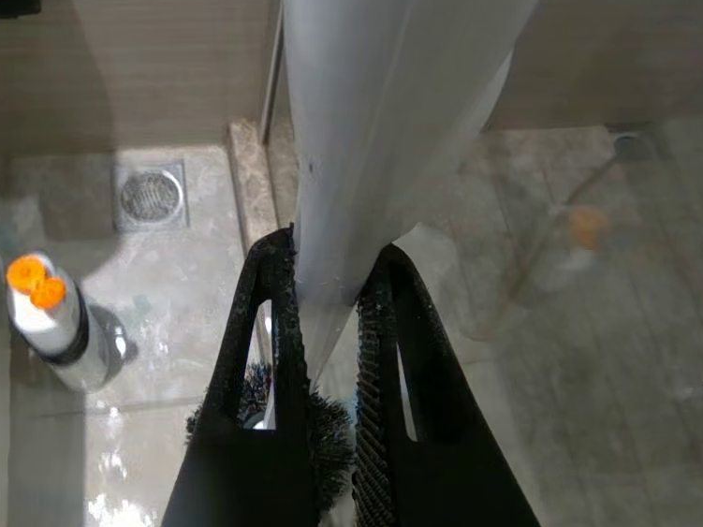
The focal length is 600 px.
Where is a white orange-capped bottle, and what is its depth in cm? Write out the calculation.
Position in the image: (49, 308)
Edges: (30, 345), (83, 300)
Span in pixels = sqrt((83 - 30)^2 + (345 - 300)^2) = 70 px
Physical span ≈ 6.3 cm
Depth = focal length * physical span / span in pixels = 600 * 6.3 / 70 = 54.0 cm
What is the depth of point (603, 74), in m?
0.83
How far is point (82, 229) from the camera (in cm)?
81.6
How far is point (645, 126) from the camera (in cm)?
95.9
